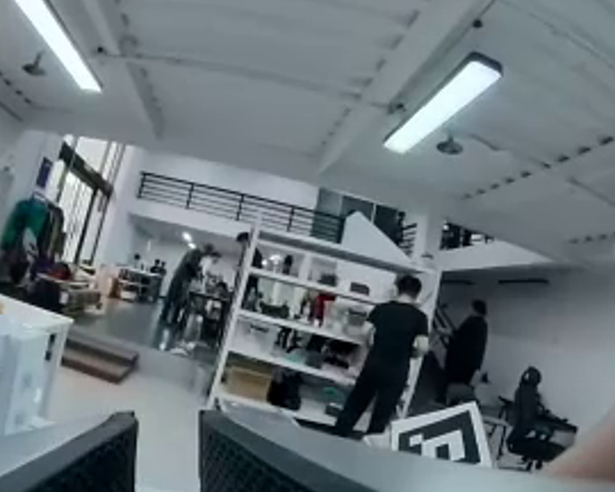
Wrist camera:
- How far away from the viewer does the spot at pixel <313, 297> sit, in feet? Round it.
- 13 feet
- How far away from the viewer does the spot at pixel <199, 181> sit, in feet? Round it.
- 16 feet
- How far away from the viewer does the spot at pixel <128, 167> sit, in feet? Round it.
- 15 feet
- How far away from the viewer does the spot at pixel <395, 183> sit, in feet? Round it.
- 15 feet
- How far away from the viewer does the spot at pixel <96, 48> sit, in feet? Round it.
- 8 feet
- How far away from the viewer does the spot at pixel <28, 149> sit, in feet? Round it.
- 12 feet
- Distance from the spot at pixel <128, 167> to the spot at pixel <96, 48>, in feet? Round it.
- 8 feet
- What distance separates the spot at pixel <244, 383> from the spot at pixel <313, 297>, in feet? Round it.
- 4 feet
